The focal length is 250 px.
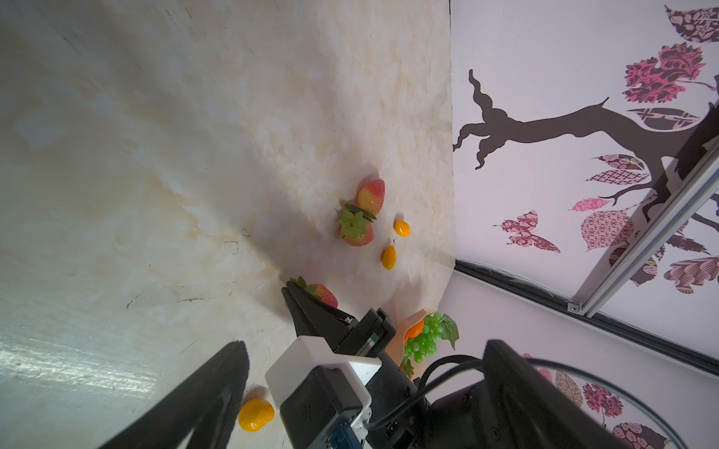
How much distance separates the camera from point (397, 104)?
13.80 inches

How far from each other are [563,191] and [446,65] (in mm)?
415

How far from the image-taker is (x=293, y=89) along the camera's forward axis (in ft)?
0.695

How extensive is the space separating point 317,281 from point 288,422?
0.601 feet

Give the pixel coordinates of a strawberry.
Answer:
(323, 293)

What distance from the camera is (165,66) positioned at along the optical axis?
143mm

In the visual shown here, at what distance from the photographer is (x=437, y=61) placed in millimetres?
418

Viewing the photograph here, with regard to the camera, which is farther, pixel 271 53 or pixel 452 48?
pixel 452 48

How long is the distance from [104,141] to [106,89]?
25 millimetres

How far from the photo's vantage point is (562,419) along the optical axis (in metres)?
0.058

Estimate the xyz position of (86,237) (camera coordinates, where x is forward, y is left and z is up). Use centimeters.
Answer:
(13.4, 14.7, -1.1)

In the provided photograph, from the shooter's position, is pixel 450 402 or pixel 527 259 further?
pixel 527 259

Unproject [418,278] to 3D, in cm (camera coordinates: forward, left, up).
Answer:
(64.2, -14.6, -15.1)

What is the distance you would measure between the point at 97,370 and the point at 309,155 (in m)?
0.203

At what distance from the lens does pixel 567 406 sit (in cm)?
6.2

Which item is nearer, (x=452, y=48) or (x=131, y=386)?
(x=131, y=386)

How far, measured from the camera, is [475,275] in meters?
1.011

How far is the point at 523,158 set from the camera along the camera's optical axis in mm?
592
